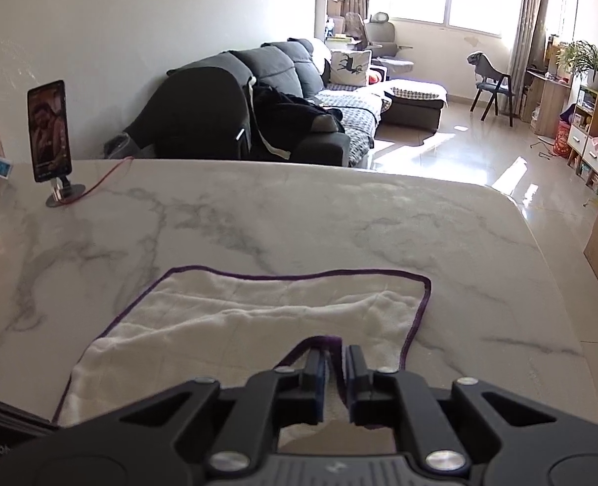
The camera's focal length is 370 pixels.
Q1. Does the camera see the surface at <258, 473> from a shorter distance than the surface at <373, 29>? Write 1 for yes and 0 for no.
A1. 1

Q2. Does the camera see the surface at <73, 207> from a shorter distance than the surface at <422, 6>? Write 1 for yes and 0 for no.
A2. 1

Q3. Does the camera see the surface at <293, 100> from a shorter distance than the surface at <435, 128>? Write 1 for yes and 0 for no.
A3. 1

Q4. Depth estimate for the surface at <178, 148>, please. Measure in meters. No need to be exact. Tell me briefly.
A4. Approximately 1.2 metres.

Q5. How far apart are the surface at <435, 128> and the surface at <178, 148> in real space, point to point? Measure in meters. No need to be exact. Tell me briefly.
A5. I'd say 2.5 metres.

